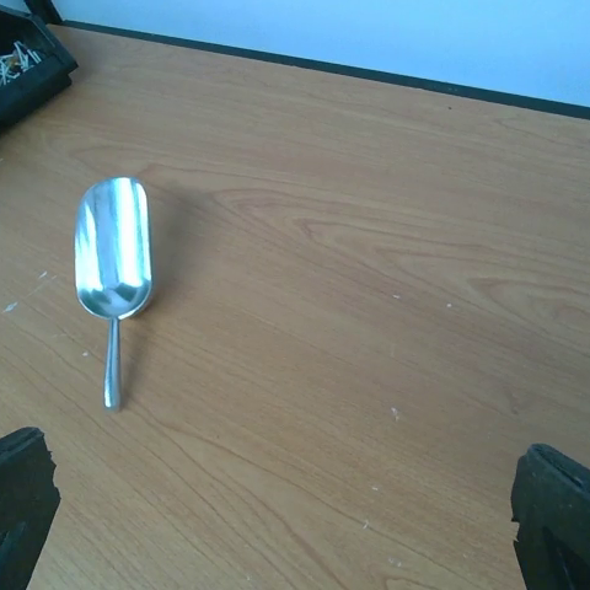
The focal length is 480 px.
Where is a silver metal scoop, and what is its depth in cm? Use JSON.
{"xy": [113, 251], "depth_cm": 36.7}
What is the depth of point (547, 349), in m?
0.297
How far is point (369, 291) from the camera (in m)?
0.347
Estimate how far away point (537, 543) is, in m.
0.084
